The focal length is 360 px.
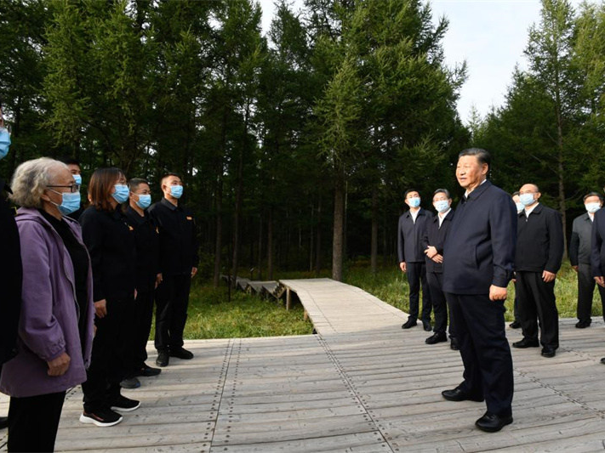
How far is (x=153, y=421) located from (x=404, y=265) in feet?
13.8

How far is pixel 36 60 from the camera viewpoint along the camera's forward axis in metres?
13.4

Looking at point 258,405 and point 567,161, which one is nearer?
point 258,405

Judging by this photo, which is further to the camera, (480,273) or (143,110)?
(143,110)

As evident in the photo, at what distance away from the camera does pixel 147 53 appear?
1080 cm

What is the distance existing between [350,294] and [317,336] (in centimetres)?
402

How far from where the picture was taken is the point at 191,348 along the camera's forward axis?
16.3 feet

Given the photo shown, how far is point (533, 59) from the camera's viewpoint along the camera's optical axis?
58.5 ft

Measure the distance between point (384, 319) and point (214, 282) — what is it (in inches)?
464

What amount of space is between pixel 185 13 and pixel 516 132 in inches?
684

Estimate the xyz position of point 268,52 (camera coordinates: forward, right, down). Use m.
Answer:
(15.47, -1.42, -7.41)

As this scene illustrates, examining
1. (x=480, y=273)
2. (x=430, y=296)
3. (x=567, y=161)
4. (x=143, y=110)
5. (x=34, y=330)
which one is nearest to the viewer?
(x=34, y=330)

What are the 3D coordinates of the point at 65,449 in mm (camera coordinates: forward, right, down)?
(2465, -1559, 1474)

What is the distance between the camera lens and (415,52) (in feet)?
48.8

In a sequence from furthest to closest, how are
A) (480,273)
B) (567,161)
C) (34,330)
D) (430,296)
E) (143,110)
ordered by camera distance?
(567,161)
(143,110)
(430,296)
(480,273)
(34,330)

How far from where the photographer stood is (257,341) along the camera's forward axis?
519 centimetres

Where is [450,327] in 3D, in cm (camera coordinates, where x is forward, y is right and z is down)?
(391, 163, 111)

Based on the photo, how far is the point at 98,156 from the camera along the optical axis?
50.9ft

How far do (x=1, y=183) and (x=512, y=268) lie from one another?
10.2 feet

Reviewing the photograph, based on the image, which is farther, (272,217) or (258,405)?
(272,217)

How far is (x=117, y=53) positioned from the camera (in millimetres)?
10418

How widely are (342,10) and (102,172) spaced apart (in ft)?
41.7

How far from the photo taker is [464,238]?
116 inches
